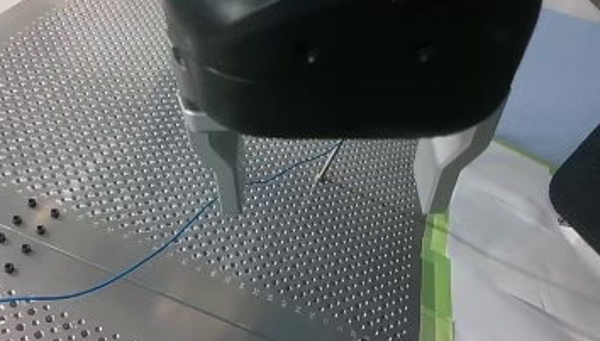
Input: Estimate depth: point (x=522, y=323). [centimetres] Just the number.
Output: 81.0
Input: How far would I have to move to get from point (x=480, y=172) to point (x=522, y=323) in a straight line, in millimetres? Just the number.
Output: 351
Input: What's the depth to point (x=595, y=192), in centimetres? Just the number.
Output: 102.1
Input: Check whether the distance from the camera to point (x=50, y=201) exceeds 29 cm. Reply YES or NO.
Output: YES
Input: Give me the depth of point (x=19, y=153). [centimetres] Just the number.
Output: 67.4
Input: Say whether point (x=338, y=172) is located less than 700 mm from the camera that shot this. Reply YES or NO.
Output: NO
